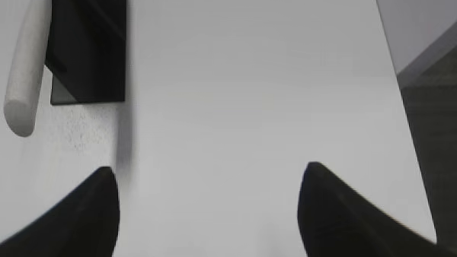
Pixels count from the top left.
(1) how far r the fingers from the handle
Solution: roughly 20.0 centimetres
